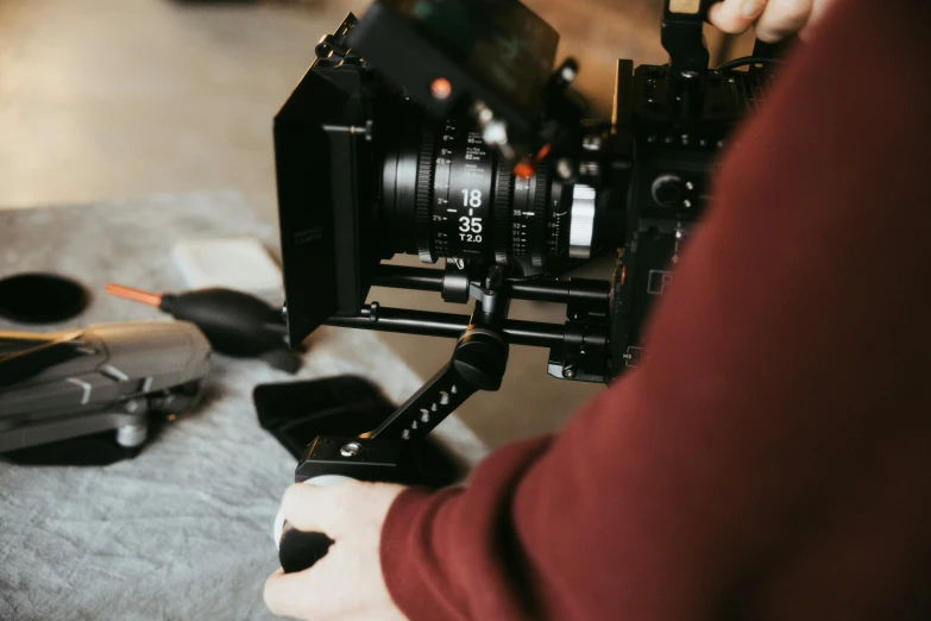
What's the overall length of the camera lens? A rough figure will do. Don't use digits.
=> five inches
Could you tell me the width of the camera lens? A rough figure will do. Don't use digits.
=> three inches
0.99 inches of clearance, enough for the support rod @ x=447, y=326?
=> yes
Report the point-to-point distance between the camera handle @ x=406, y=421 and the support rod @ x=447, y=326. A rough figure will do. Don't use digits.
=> three inches
